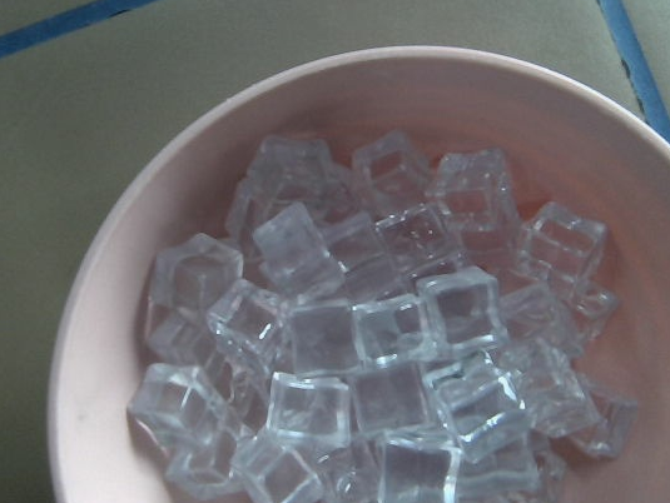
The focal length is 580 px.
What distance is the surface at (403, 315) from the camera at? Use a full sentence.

The depth at the surface at (403, 315) is 19.5 cm.

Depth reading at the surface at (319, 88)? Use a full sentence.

In this image, the depth of the surface at (319, 88) is roughly 17.1 cm.

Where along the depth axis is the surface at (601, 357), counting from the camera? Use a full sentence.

The picture puts the surface at (601, 357) at a depth of 22.1 cm.

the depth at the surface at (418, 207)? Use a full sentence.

In this image, the depth of the surface at (418, 207) is roughly 20.9 cm.

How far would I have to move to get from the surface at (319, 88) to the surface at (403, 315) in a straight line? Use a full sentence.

The estimated distance from the surface at (403, 315) to the surface at (319, 88) is 7.9 cm.

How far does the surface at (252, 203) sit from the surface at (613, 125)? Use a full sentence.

The surface at (252, 203) lies at a distance from the surface at (613, 125) of about 11.5 cm.

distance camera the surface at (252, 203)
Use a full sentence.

In this image, the depth of the surface at (252, 203) is roughly 20.2 cm.

